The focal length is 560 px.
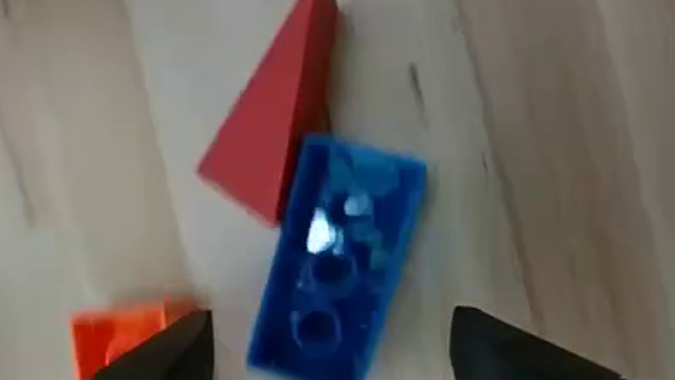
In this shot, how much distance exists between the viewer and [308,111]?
0.498 ft

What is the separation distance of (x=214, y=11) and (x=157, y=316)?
3.73 inches

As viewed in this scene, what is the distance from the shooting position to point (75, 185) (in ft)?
0.59

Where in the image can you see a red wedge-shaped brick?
(278, 111)

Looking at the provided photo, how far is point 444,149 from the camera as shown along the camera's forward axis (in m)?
0.16

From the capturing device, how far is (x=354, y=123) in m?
0.17

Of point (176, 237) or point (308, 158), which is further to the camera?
point (176, 237)

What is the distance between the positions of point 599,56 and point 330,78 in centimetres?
7.2

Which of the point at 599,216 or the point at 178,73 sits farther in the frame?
the point at 178,73

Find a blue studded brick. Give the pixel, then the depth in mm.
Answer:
[337, 270], 144 mm

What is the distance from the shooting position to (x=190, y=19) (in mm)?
176

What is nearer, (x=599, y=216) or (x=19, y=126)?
(x=599, y=216)

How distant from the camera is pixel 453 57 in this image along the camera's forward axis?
0.536 feet

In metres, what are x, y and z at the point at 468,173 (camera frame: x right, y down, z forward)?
(0.036, -0.004, 0.161)

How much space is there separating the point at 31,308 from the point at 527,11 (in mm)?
181

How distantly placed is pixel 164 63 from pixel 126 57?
0.045ft

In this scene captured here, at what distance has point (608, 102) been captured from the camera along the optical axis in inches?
6.16

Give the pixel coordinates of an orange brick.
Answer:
[133, 344]

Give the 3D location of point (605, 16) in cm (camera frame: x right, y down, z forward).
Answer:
(6.9, -4.5, 15.8)

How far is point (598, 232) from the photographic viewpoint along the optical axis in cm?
15.5
